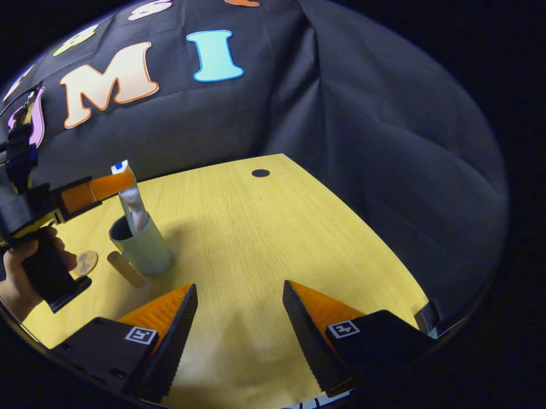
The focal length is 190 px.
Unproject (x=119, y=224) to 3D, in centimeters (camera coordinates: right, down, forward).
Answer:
(-24.6, 3.7, 21.9)

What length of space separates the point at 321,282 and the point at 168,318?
0.218 meters

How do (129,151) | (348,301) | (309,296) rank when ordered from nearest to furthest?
1. (309,296)
2. (348,301)
3. (129,151)

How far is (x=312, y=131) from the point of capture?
28.04 inches

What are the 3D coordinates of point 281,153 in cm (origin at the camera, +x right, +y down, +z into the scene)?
(4.0, -24.0, 73.2)

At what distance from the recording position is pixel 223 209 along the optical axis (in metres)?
0.398

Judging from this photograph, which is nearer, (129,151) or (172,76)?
(172,76)

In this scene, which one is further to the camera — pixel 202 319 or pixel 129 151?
pixel 129 151

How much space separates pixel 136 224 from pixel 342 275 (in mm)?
314

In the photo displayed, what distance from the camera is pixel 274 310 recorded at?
0.204m

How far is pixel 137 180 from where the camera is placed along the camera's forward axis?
0.530 metres

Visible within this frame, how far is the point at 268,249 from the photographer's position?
29.9 centimetres

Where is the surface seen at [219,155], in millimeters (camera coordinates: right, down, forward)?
(-189, -205, 623)

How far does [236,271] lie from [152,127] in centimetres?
55.4

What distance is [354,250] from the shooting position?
29.1 cm

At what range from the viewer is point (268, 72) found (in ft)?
1.633

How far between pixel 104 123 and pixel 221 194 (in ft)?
1.633

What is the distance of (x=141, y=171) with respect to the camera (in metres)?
0.517

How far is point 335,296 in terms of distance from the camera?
0.219 m

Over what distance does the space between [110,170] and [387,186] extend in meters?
1.008

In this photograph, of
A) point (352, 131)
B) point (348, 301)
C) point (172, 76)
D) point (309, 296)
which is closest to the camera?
point (309, 296)

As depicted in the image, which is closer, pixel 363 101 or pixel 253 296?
pixel 253 296

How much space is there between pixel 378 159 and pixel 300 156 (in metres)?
0.338
